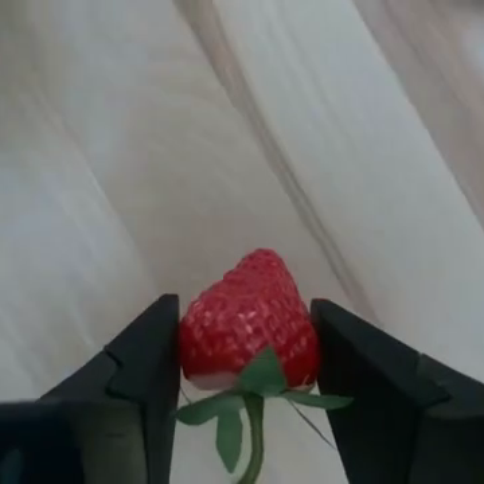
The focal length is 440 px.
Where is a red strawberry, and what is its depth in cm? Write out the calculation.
Position in the image: (246, 316)
Endpoints: (181, 320), (308, 318)
Apparent span = sqrt((308 - 181)^2 + (320 - 318)^2) = 127 px
Physical span: about 2.7 cm
Depth = focal length * physical span / apparent span = 440 * 2.7 / 127 = 9.4 cm
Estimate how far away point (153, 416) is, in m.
0.063
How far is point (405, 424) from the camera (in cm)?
6.3
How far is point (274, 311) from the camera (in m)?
0.090
